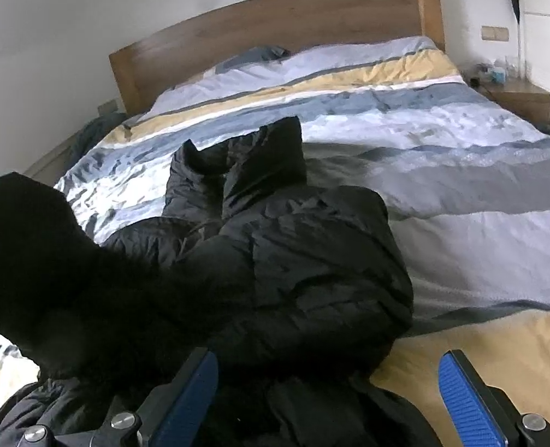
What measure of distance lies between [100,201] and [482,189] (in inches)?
38.45

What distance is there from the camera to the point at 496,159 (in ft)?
1.757

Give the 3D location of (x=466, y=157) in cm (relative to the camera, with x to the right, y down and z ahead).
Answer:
(36.0, -13.7, 56.3)

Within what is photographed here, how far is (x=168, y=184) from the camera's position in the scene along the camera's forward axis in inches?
25.98

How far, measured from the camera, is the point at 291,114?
1064 mm

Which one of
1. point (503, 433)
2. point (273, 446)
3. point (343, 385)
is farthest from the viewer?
point (343, 385)

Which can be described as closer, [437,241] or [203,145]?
[437,241]

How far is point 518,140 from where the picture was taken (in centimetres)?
58.5

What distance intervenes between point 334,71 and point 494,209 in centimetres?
109.5

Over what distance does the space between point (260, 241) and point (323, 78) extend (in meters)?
1.184

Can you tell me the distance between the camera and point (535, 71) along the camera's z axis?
1.261m

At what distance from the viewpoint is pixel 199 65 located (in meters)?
1.713

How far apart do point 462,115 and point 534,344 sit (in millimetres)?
716

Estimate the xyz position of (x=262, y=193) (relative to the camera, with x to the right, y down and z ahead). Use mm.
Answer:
(-21, -49, 555)

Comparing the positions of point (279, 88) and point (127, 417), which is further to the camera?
point (279, 88)

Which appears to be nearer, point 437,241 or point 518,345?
point 518,345

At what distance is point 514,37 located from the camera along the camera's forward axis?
131.6 cm

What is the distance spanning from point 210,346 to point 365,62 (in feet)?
4.472

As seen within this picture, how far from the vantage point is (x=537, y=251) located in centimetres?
33.1

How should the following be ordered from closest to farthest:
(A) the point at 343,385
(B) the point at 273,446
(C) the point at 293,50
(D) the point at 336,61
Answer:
(B) the point at 273,446 < (A) the point at 343,385 < (D) the point at 336,61 < (C) the point at 293,50

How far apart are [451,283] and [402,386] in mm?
139

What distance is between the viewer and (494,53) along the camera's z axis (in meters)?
1.405

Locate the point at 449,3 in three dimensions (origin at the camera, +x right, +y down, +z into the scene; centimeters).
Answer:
(84.2, -120.6, 132.1)
